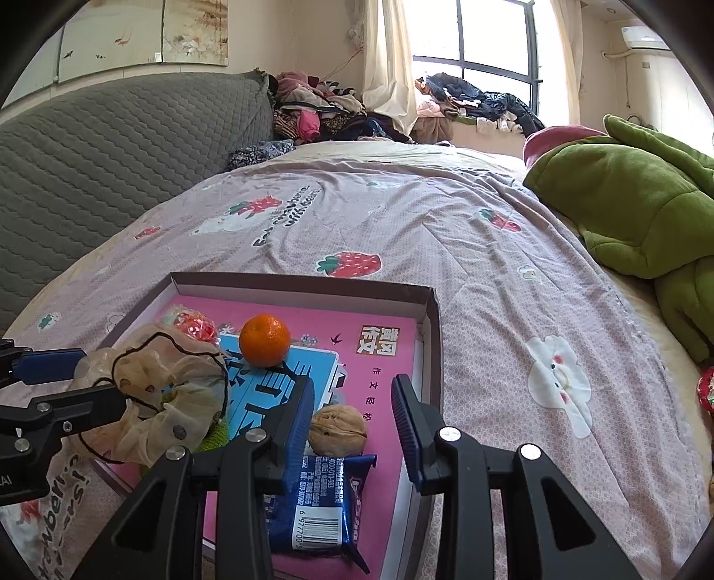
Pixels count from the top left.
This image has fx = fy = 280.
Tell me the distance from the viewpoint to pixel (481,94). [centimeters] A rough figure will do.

185

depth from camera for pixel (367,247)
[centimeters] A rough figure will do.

34

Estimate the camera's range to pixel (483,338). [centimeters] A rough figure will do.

21

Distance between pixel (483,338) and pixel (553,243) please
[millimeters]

259

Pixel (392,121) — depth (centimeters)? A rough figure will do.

173

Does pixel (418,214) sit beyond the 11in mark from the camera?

yes

